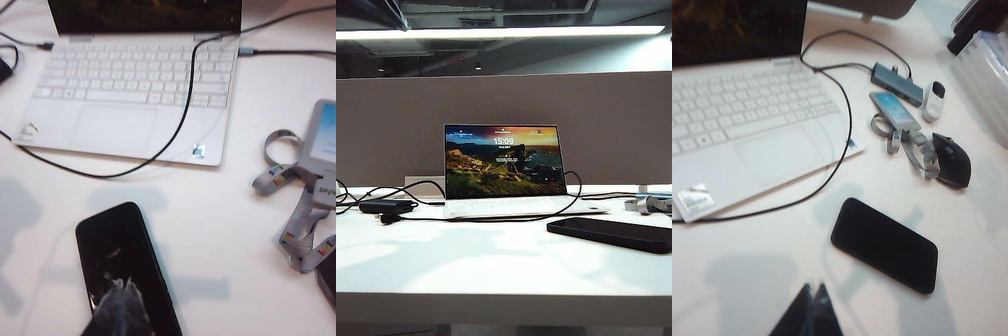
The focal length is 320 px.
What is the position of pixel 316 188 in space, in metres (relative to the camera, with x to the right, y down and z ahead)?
(0.148, 0.021, 0.328)

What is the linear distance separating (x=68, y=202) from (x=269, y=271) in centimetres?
24.5

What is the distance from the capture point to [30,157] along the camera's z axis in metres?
0.44

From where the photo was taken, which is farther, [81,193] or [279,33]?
[279,33]

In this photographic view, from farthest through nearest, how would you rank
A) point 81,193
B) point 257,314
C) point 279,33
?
1. point 279,33
2. point 81,193
3. point 257,314

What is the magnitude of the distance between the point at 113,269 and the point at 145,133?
0.572ft

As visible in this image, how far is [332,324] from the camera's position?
297mm

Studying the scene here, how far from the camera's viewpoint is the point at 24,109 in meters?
0.48

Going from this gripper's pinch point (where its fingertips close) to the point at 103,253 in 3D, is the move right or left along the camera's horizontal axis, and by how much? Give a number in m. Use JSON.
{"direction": "left", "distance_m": 0.058}

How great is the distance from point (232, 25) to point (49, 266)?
1.311 feet

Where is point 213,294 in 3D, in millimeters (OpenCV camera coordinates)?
(45, 127, 325)

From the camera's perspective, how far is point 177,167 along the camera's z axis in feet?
1.29

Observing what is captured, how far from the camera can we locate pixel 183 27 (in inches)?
18.60

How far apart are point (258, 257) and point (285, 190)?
3.18 inches

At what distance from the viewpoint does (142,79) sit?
0.45 m

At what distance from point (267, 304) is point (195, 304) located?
68 millimetres

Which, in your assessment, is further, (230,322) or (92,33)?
(92,33)

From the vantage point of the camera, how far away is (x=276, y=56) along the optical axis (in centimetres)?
43.8

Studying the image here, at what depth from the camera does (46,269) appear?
0.37 metres

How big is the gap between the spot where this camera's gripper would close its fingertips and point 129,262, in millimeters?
258

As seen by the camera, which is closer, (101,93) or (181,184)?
(181,184)

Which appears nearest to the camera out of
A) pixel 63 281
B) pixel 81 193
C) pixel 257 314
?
pixel 257 314

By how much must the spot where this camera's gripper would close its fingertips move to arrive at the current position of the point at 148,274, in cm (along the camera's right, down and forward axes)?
(-0.7, 7.5, 23.9)

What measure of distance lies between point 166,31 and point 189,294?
1.217 ft

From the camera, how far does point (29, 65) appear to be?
1.714 feet

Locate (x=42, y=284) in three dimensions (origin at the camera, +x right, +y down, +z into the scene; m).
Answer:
(-0.144, 0.133, 0.359)

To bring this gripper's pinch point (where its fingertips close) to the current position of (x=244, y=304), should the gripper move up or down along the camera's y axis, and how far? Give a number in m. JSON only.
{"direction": "down", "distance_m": 0.097}
